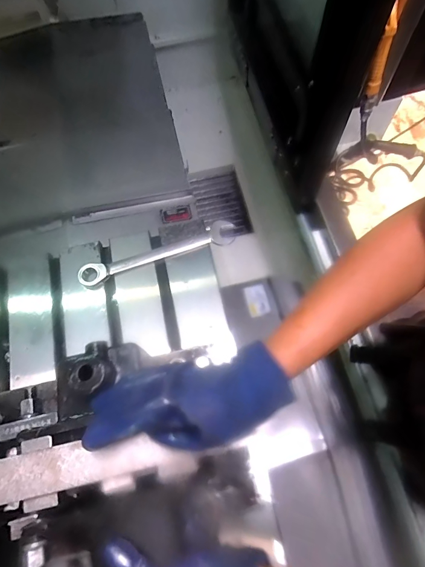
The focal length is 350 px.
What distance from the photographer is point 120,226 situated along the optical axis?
2.715 ft

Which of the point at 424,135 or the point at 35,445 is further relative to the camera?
the point at 424,135

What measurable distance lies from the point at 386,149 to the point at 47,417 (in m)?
0.85

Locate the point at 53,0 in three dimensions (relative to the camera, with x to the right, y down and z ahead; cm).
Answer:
(-50.0, -89.0, 111.1)

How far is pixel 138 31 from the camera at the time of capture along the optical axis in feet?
3.85

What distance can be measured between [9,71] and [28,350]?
39.07 inches

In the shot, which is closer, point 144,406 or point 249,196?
point 144,406

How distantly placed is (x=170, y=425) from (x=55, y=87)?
4.367 ft

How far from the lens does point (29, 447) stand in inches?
13.49

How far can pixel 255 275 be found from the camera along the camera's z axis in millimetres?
1345

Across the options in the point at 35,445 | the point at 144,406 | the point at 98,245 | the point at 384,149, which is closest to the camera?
the point at 144,406

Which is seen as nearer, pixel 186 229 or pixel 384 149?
pixel 186 229

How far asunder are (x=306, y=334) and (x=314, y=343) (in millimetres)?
11

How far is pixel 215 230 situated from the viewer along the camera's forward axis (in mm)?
1667

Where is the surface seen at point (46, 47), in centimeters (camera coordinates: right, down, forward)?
(-55.2, -78.6, 117.7)

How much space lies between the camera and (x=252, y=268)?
1334 millimetres

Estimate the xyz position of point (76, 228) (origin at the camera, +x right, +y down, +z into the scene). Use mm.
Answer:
(-315, -128, 820)

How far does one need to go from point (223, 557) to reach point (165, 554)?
6.1 centimetres

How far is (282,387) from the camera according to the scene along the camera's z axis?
1.116 feet

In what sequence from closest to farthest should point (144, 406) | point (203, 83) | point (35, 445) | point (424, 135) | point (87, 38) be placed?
point (144, 406), point (35, 445), point (87, 38), point (203, 83), point (424, 135)

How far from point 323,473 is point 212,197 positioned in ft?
4.38

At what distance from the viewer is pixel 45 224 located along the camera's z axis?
849 millimetres

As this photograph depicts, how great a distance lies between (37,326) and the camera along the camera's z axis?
676 millimetres
